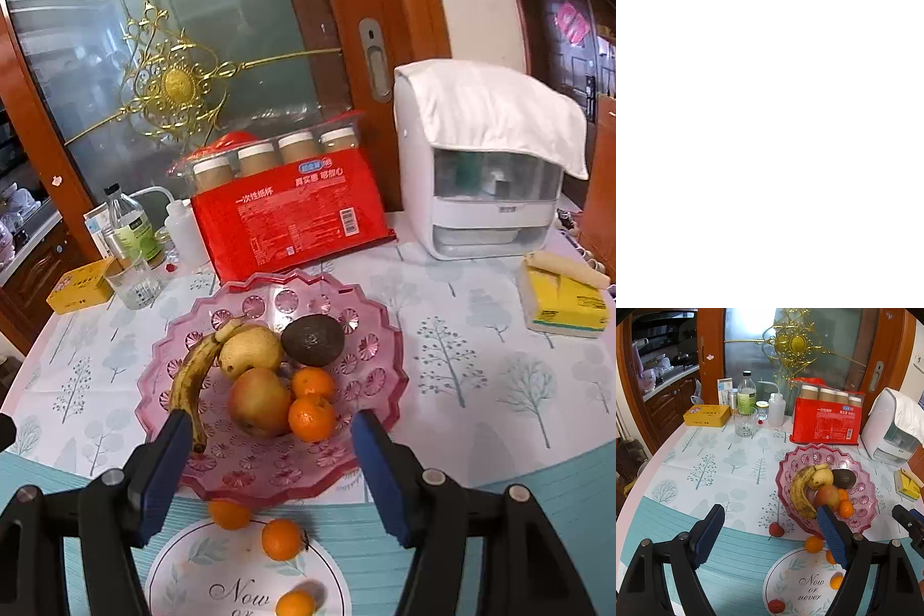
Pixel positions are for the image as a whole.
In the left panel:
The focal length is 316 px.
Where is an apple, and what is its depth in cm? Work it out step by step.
Position in the image: (259, 403)
Endpoints: (257, 435), (262, 367)
Size in the image = sqrt((262 - 257)^2 + (435 - 367)^2) = 68 px
Physical size: about 6.5 cm
Depth = focal length * physical size / size in the image = 316 * 6.5 / 68 = 30.2 cm
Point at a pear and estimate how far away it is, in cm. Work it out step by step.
Position in the image: (253, 351)
Endpoints: (219, 356), (281, 345)
Size in the image = sqrt((281 - 219)^2 + (356 - 345)^2) = 63 px
Physical size: about 6.7 cm
Depth = focal length * physical size / size in the image = 316 * 6.7 / 63 = 33.6 cm
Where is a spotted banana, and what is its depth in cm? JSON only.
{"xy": [189, 380], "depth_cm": 31.4}
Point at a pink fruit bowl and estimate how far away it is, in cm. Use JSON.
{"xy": [380, 308], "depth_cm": 31.2}
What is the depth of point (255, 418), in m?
0.28
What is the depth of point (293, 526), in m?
0.23
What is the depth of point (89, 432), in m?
0.38
